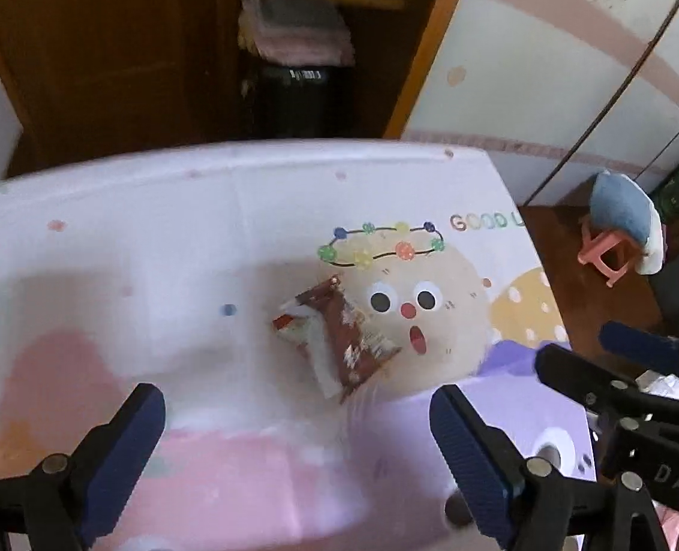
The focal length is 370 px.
the brown snack packet at [334, 340] distance from viewpoint:
252 millimeters.
the cartoon-print tablecloth at [176, 256] depth estimate:
289 millimeters.
range delta the wooden cupboard at [104, 15] minus the spot at [360, 413]:
526 millimeters.
the brown snack packet at [334, 340] / the wooden cupboard at [104, 15] distance:
1283 millimeters.
estimated depth of the spot at [482, 347]:
313 millimeters.
